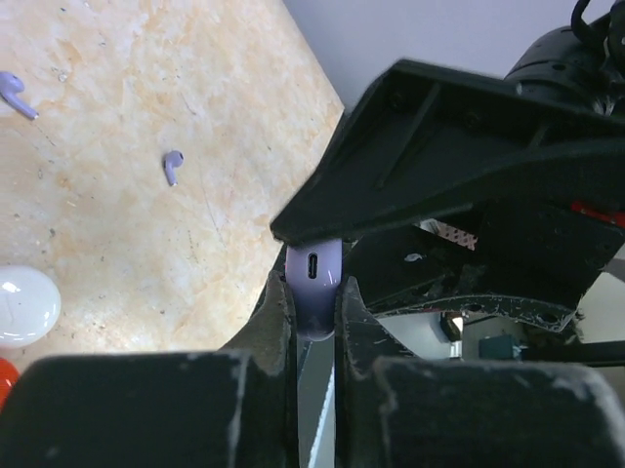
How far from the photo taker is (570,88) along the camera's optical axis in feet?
0.528

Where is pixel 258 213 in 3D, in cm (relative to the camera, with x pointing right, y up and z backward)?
(-6.9, 2.5, -44.8)

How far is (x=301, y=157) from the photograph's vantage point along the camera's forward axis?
1.825 ft

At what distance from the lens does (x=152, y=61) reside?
0.373 m

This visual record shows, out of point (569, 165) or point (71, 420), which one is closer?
point (71, 420)

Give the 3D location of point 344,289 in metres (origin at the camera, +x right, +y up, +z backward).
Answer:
(0.009, -0.018, -0.127)

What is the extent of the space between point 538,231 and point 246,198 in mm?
332

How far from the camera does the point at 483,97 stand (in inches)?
5.05

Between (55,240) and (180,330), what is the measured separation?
0.392 ft

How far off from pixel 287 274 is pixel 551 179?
8.9cm

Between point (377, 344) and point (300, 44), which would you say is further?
point (300, 44)

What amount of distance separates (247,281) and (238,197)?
0.095 m

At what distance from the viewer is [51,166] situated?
272mm

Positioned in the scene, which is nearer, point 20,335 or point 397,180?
point 397,180

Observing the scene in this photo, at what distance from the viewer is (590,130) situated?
0.114m

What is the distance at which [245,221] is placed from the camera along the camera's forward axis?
42.7 cm

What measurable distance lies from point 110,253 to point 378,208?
24.8 cm

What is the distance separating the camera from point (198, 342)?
338mm

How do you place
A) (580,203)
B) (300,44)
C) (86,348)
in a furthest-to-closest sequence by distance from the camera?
(300,44) > (86,348) > (580,203)

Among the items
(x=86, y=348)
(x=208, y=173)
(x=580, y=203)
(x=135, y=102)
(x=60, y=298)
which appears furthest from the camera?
(x=208, y=173)

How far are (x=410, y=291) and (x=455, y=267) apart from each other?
0.084 feet

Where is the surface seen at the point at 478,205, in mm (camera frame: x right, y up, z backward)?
(74, 14, -176)

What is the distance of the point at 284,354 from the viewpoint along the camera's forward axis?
81mm
